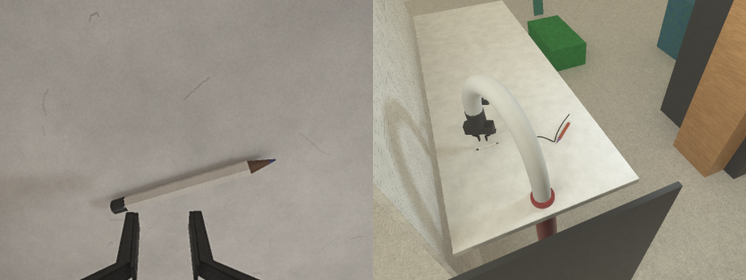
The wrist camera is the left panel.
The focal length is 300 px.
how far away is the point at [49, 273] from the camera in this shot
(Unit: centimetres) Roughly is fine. 23 centimetres
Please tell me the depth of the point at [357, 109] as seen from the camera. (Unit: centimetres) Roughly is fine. 16 centimetres
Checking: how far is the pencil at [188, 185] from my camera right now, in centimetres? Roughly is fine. 17 centimetres
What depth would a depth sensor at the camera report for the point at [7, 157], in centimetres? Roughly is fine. 16 centimetres
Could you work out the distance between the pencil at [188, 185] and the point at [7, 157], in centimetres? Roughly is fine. 10 centimetres
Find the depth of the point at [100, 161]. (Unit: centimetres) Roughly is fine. 16 centimetres
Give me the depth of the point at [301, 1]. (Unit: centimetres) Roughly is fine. 12 centimetres
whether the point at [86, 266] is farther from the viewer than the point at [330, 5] yes
